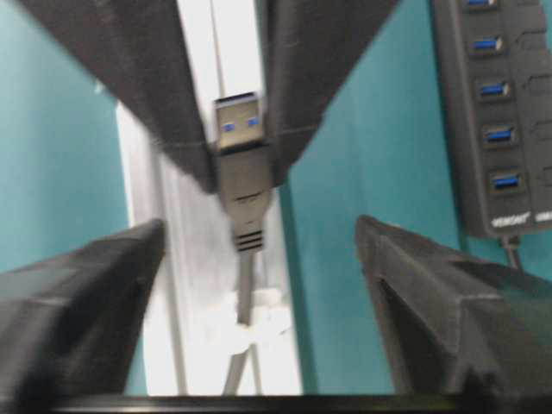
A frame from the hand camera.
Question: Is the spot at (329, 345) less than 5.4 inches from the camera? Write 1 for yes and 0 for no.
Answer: 0

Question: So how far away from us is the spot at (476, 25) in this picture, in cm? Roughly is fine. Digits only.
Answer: 25

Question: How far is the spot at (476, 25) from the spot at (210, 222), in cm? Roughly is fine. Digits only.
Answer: 15

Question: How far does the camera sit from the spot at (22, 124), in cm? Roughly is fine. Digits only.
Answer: 25

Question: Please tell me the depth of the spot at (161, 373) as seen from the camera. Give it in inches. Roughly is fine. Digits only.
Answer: 9

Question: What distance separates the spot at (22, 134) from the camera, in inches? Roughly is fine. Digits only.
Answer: 10

